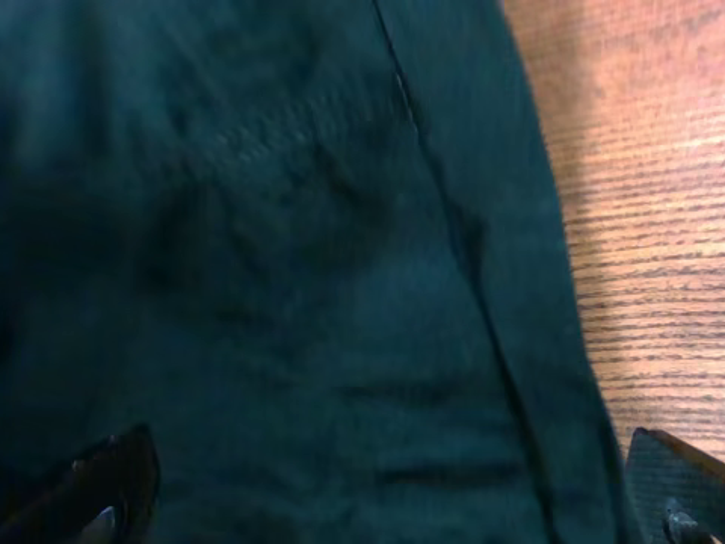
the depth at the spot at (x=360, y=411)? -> 143mm.
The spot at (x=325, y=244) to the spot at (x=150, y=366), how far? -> 88mm.
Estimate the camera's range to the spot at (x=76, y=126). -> 162mm.
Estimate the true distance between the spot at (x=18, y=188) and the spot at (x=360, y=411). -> 141mm.
